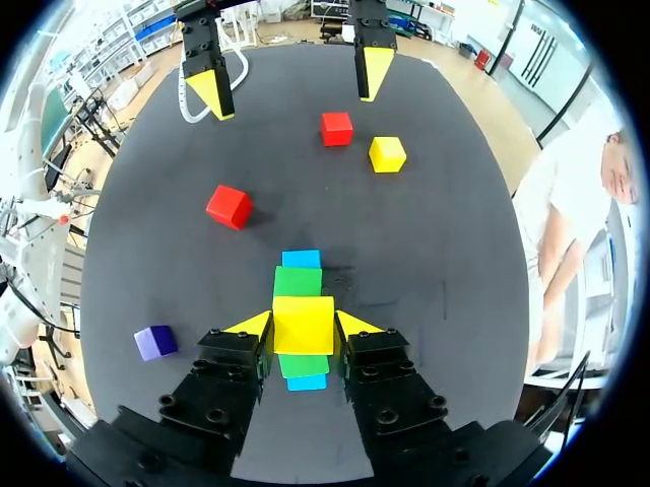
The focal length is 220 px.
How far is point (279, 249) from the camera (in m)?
0.201
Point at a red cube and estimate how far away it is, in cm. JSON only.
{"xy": [231, 205], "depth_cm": 18.3}
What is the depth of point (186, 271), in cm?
19.2
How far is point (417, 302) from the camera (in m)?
0.185
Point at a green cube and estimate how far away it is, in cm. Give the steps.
Position in the image: (295, 281)
Edges: (275, 281), (321, 281)
Size in pixels = 321 − 275 = 46 px
Physical size ≈ 2.9 cm
Depth = focal length × physical size / size in pixels = 220 × 2.9 / 46 = 13.9 cm
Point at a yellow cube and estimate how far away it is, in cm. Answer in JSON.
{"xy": [387, 152], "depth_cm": 20.4}
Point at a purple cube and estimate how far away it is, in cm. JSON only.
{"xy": [154, 340], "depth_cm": 14.0}
